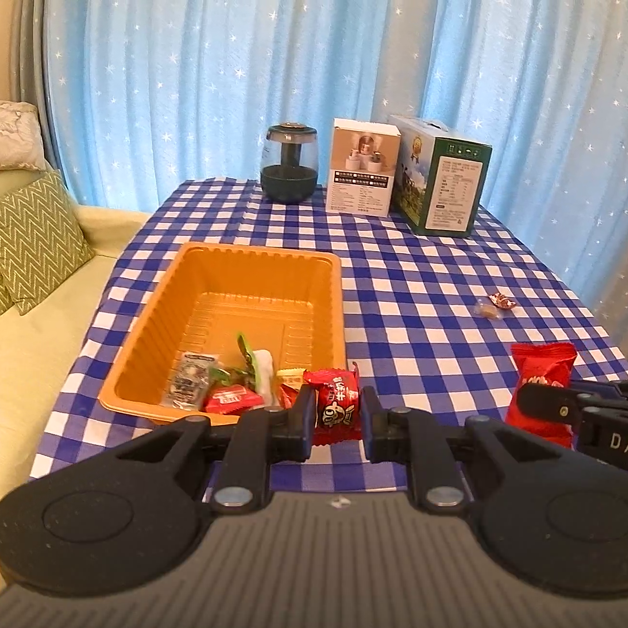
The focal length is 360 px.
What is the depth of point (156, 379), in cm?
33.6
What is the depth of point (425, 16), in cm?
64.3
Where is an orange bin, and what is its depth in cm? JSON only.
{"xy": [280, 297], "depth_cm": 48.9}
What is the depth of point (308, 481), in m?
0.293
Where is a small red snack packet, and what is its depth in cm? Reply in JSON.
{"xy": [337, 387], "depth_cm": 14.8}
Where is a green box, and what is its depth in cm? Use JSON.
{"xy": [441, 168], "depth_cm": 61.7}
